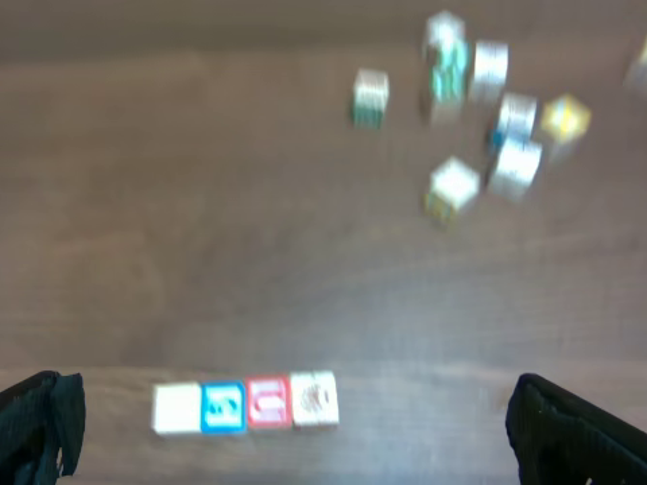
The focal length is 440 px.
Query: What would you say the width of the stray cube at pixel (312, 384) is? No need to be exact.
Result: 1 inch
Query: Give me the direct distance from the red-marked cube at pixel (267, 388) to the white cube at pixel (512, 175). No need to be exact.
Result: 11 inches
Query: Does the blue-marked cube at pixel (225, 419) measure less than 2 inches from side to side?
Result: yes
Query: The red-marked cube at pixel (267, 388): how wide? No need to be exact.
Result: 1 inch
